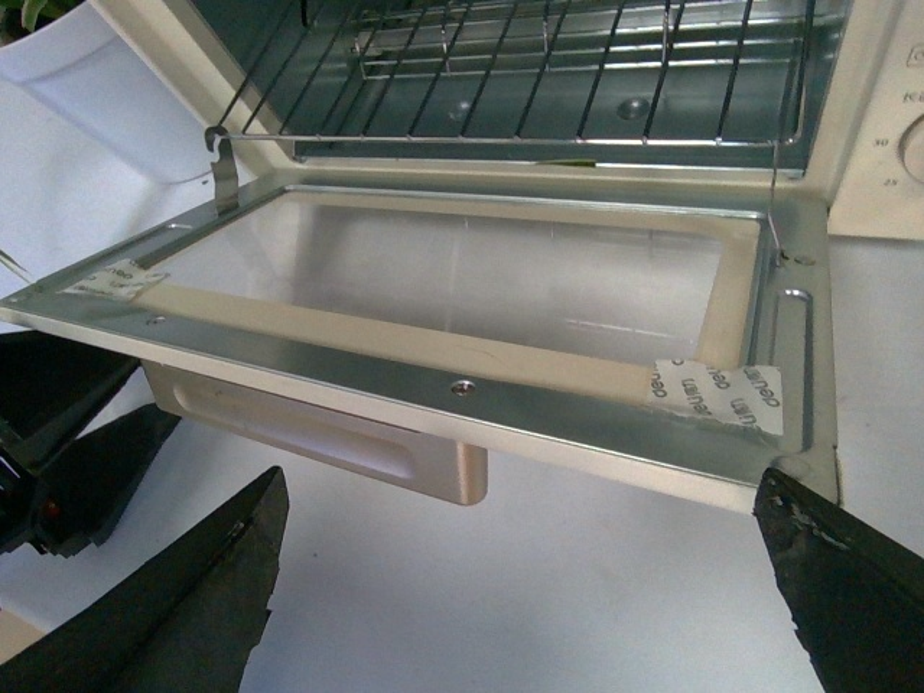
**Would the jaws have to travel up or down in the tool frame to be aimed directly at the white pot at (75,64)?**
up

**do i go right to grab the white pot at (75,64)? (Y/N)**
N

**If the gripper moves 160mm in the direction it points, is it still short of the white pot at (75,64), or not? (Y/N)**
Y

